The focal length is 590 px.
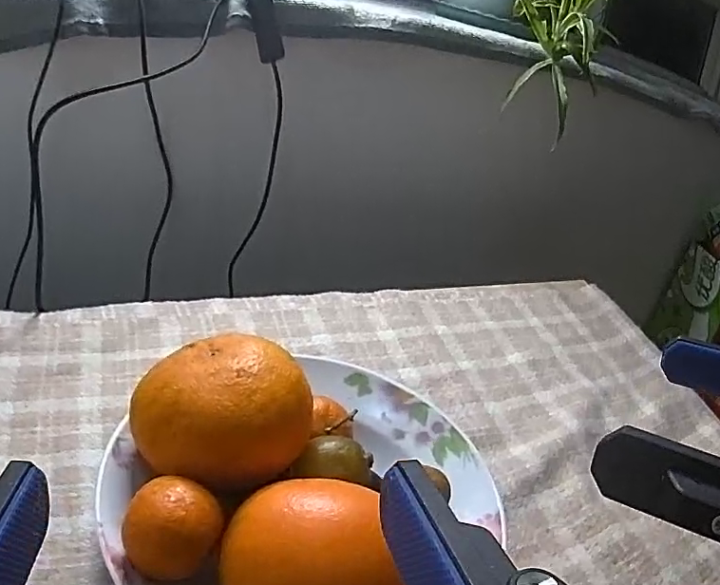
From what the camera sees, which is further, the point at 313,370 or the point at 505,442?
the point at 505,442

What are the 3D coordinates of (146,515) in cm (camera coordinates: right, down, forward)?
(-7.0, 7.6, 17.9)

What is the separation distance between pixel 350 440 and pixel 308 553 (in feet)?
0.241

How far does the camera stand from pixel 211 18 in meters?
0.393

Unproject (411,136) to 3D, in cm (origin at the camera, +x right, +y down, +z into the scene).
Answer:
(5.2, -14.4, 53.4)

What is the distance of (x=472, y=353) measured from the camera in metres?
0.406

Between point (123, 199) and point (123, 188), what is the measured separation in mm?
11

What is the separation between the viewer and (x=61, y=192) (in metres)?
0.429

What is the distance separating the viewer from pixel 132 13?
0.376m

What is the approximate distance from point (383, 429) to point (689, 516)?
0.631 feet

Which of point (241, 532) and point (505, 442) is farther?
point (505, 442)

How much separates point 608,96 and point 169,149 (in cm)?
47.9

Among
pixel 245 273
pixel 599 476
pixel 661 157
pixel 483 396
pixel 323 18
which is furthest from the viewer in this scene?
pixel 661 157

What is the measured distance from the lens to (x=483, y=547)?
93 millimetres

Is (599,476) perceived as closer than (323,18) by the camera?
Yes

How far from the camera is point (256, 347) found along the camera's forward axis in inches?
9.00

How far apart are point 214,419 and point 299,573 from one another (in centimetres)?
6.4

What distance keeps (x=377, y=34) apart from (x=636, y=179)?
0.418m

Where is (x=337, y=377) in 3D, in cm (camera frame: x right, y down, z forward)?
(-1.1, 4.4, 30.5)

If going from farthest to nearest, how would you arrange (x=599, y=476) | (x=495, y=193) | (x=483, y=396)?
(x=495, y=193), (x=483, y=396), (x=599, y=476)

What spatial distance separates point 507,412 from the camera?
1.186ft

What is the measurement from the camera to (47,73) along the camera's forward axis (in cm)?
37.1

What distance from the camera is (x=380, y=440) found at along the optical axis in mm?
290
